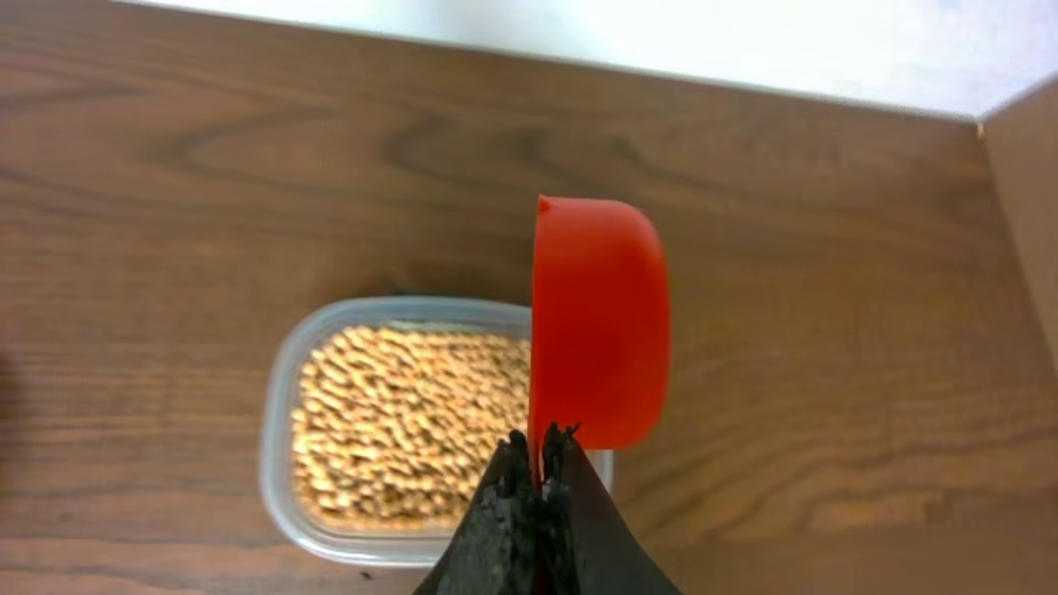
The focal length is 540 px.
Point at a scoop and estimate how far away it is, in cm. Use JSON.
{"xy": [600, 281], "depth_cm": 11.1}
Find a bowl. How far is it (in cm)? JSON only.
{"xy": [394, 547], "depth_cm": 23.5}
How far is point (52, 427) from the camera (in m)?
0.271
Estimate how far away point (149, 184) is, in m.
0.316
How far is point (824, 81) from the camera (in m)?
0.470
